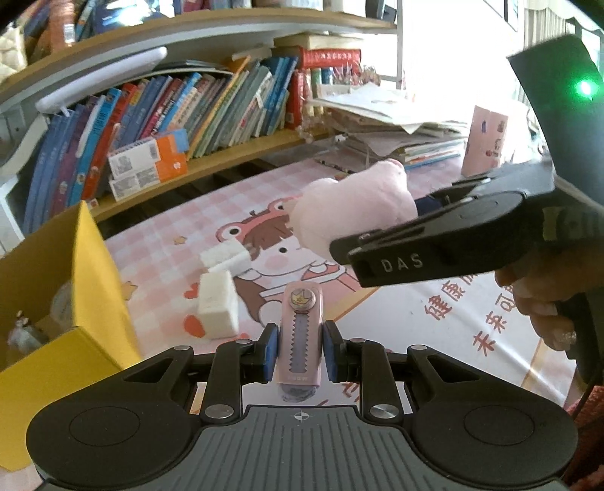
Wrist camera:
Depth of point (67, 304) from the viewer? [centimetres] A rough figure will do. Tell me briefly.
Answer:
Measured from the camera, point (67, 304) is 24 centimetres away.
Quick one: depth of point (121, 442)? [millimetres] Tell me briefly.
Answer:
The estimated depth of point (121, 442) from the camera is 41 millimetres.
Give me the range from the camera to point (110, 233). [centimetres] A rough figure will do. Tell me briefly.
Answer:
The z-distance from the camera to point (110, 233) is 44 centimetres.
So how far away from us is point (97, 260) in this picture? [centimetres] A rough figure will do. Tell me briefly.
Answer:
From the viewpoint of this photo, point (97, 260) is 23 centimetres away.
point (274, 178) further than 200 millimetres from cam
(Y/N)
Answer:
Y
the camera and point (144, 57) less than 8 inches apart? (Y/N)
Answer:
N
